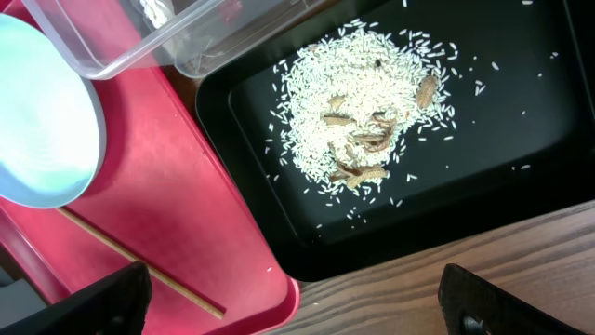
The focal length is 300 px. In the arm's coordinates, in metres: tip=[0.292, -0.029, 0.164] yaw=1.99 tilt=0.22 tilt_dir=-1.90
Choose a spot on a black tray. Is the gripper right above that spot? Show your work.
Black tray: pixel (468, 198)
Where the gripper would land: (327, 153)
Error right in the picture ~ 0.116 m
Error up in the picture ~ -0.032 m
Picture right, in the arm's axes = (cos(yaw), sin(yaw)) = (cos(1.99), sin(1.99)) = (-0.407, 0.913)
Picture up, in the arm's axes = (-sin(yaw), cos(yaw)) = (-0.913, -0.407)
Move = error right * picture right + error up * picture up = 0.116 * (-0.407, 0.913) + (-0.032) * (-0.913, -0.407) = (-0.018, 0.119) m
New position = tip + move = (0.292, -0.029) + (-0.018, 0.119) = (0.274, 0.090) m
Length of the move = sqrt((-0.018)**2 + 0.119**2) = 0.120 m
Lined up (within 0.02 m)? 0.120 >= 0.02, so no
